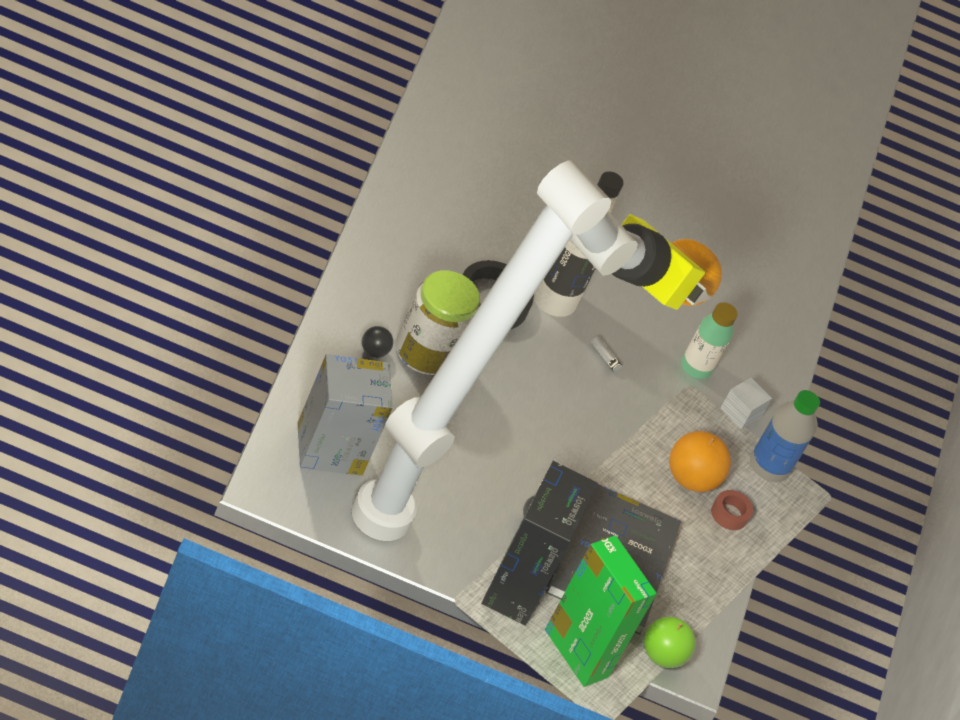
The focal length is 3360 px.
The photo places the cube at 746,403 at a depth of 4.3 m.
The distance between the camera and pixel 782,661 comes out to 4.9 m.
In this image, the depth of the box at 600,611 is roughly 3.9 m.
distance from the box at 600,611 to the cube at 746,403 is roughly 0.5 m
Along the optical axis, pixel 263,251 is offset behind the ball at 377,341 by 0.9 m.
Of pixel 349,585 and pixel 571,590, the camera is closer to pixel 571,590.
